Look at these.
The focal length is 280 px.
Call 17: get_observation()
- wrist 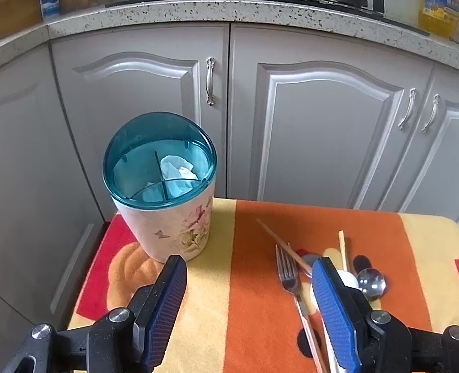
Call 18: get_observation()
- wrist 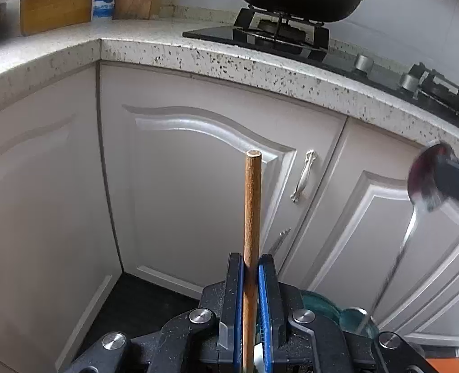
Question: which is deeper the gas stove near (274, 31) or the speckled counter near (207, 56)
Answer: gas stove

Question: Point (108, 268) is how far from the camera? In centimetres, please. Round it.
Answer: 74

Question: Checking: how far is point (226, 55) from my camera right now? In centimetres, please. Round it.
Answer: 37

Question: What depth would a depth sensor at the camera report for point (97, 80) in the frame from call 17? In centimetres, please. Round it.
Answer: 58

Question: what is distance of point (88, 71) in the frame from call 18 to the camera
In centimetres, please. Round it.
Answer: 42

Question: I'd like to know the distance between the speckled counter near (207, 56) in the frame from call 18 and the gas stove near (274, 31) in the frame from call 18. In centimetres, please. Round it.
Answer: 28

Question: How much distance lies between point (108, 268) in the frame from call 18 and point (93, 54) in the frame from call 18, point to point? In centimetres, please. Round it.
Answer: 59

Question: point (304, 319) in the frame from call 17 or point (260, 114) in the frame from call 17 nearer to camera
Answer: point (304, 319) in the frame from call 17

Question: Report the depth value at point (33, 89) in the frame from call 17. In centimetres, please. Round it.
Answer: 51

